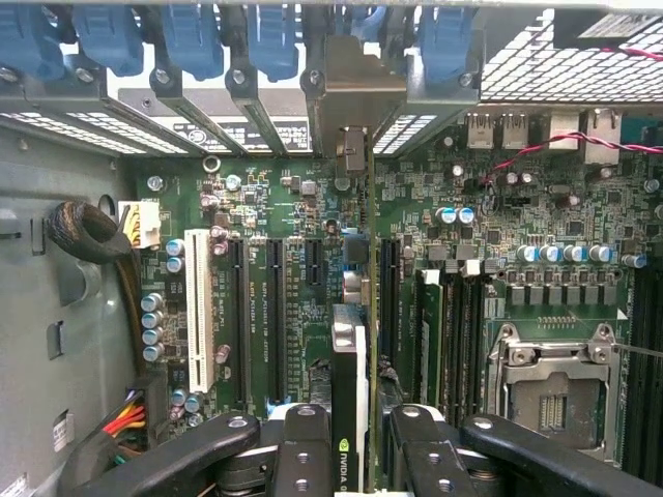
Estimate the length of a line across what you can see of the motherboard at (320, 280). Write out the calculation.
Actual size ~ 27.3 cm
Edges: (142, 268), (631, 301)
Size in the image = sqrt((631 - 142)**2 + (301 - 268)**2) = 490 px
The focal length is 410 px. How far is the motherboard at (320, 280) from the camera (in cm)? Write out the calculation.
Depth = focal length * actual size / size in the image = 410 * 27.3 / 490 = 22.8 cm
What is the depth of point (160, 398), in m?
0.21
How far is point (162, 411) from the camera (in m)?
0.22
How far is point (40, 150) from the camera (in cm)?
15.3
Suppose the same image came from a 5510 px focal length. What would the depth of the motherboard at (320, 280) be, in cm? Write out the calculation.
Depth = focal length * actual size / size in the image = 5510 * 27.3 / 490 = 307.0 cm
